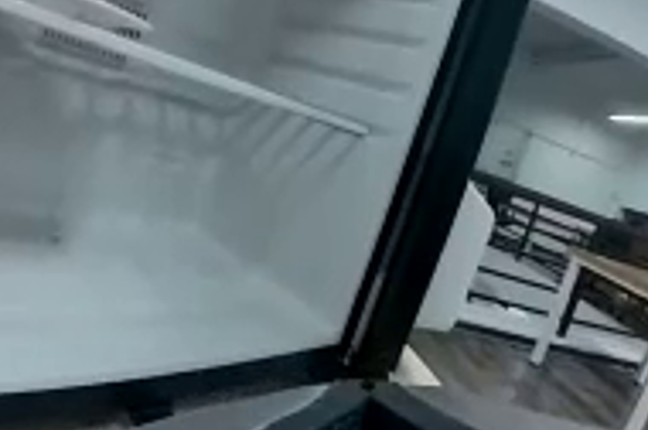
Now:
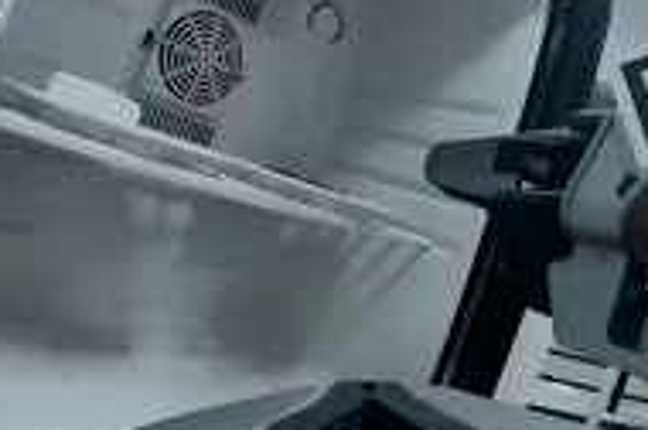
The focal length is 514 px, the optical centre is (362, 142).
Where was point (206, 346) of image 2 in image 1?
[139, 240]
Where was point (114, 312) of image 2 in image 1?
[44, 204]
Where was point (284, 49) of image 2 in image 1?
out of view
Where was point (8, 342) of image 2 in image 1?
out of view
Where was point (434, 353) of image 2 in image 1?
[369, 242]
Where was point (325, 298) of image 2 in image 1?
[261, 192]
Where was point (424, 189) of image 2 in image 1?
[361, 78]
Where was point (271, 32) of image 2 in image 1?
out of view
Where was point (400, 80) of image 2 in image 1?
out of view
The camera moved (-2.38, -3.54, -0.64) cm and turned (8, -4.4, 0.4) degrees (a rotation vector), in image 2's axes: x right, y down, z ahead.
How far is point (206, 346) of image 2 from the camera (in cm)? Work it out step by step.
Same point in image 1: (139, 240)
Lens distortion: too large to triangulate
Depth ≈ 46.3 cm
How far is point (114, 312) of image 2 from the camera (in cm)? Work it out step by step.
Same point in image 1: (44, 204)
Lens distortion: too large to triangulate
Depth ≈ 41.1 cm
